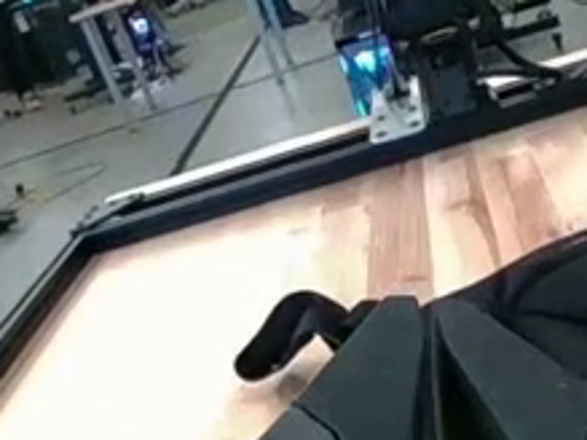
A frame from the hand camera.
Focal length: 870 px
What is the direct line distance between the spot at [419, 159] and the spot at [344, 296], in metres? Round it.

0.21 m

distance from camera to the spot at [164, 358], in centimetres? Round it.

53 cm

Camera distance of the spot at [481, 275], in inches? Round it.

19 in

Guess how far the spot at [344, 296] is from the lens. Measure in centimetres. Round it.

52 cm

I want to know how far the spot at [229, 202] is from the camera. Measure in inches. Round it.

29 in

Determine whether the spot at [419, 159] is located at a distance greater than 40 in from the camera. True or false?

false

